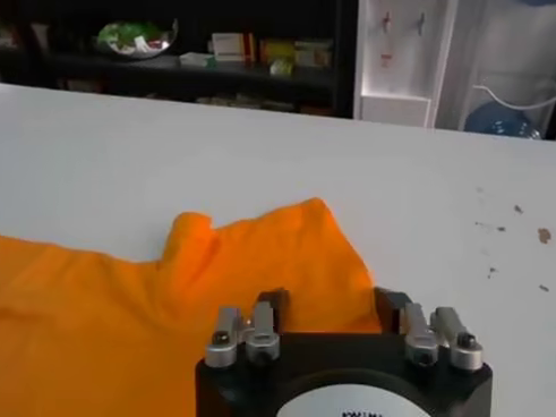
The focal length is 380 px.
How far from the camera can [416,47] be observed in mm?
1168

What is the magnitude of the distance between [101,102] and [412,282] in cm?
44.9

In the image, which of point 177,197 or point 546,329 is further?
point 177,197

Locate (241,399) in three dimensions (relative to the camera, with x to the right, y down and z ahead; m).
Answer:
(-0.013, 0.067, 0.133)

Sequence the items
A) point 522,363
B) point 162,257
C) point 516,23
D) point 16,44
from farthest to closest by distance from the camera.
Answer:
point 16,44 → point 516,23 → point 162,257 → point 522,363

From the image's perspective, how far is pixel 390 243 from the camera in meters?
0.26

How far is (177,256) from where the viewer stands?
0.838ft

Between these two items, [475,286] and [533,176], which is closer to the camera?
[475,286]

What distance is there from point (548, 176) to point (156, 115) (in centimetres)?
41.7

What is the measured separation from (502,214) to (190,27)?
5.762 ft

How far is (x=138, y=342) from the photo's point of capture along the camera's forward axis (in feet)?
0.72

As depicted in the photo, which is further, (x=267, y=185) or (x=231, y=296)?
(x=267, y=185)

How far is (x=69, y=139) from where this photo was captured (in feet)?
1.39

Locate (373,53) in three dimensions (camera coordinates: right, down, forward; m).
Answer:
(0.316, -0.511, 1.219)

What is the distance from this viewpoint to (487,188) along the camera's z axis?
30.2 centimetres

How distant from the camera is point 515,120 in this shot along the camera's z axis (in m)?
1.33

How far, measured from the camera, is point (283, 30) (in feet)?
5.16

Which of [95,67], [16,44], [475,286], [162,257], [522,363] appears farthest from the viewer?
[16,44]

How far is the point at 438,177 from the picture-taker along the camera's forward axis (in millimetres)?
318

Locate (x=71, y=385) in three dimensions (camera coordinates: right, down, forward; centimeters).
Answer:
(-10.7, 9.2, 20.4)

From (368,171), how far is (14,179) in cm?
32.7

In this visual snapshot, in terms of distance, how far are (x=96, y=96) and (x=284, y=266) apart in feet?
1.32

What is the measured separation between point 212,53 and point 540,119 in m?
1.36
